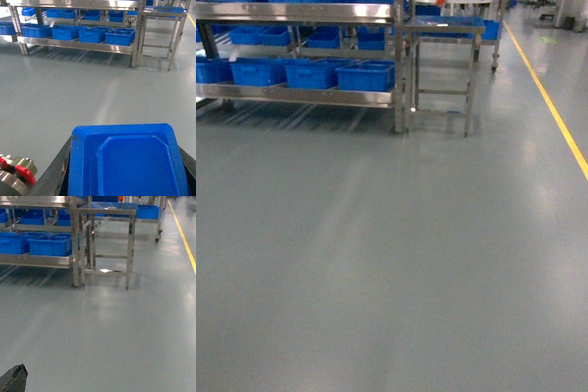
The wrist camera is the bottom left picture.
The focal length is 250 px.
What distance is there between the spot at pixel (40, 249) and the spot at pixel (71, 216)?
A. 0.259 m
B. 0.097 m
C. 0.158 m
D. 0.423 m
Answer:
D. 0.423 m
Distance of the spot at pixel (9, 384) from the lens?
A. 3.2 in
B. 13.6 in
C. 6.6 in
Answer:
A. 3.2 in
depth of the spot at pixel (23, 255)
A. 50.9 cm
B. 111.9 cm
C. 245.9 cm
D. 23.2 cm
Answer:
C. 245.9 cm
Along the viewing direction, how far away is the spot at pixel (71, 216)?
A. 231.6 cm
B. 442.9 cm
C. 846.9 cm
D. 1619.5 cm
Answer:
A. 231.6 cm
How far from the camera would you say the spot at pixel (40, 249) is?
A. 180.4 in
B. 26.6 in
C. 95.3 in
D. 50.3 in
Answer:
C. 95.3 in
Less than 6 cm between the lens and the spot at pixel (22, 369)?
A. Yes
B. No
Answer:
B. No
